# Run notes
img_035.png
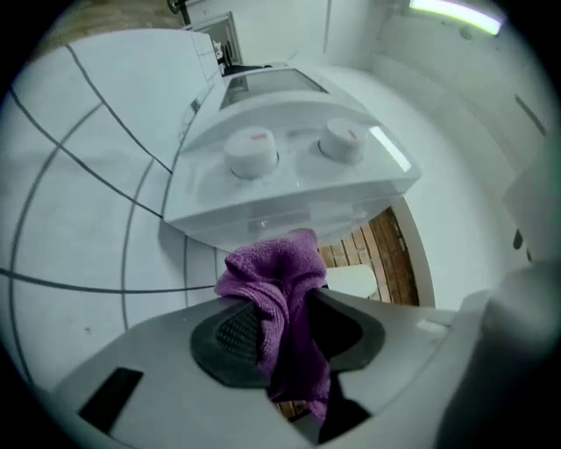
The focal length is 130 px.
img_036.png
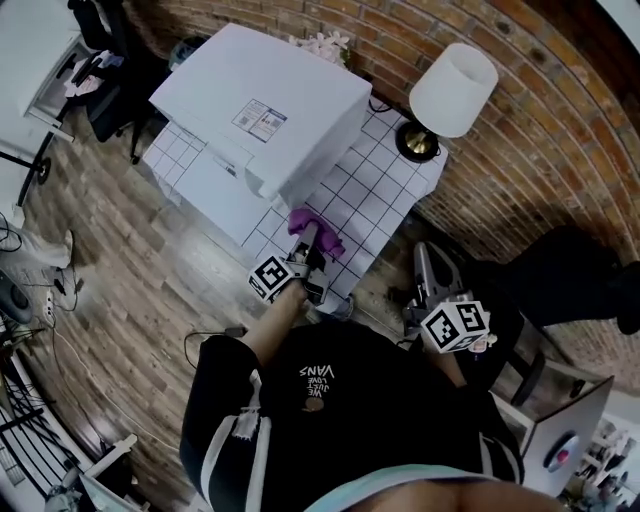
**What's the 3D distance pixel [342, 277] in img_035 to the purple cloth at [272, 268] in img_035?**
Roughly 37.1 cm in a straight line.

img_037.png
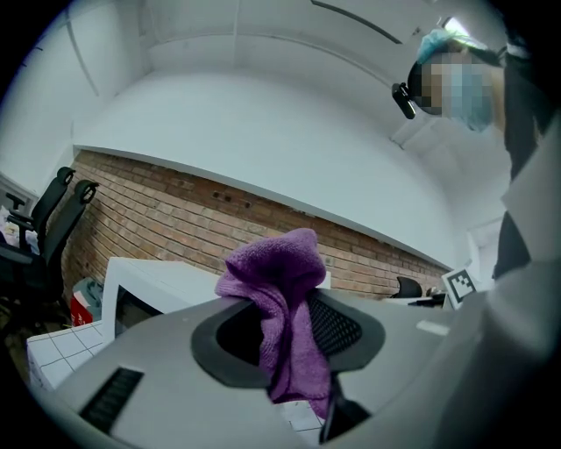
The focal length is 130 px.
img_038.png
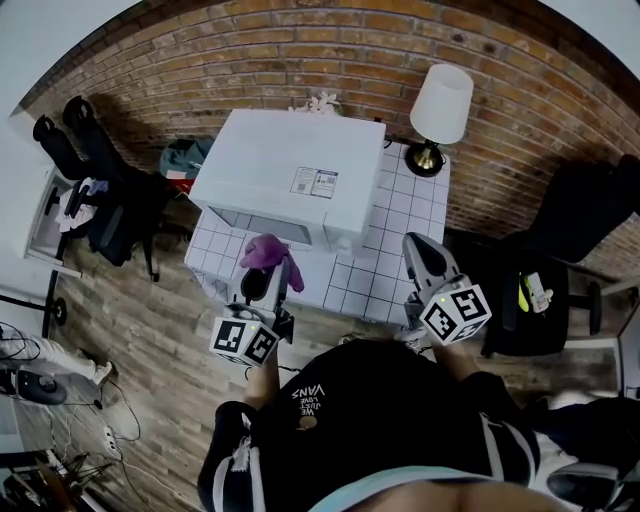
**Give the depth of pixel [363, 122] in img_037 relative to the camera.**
Somewhere near 112.4 cm.

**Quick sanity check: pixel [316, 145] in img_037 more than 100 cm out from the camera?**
no

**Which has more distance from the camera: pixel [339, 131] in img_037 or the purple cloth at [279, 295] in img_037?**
Pixel [339, 131] in img_037 is farther.

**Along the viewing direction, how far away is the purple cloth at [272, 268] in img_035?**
Maybe 8.8 cm.

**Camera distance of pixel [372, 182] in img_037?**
The depth is 82.9 cm.

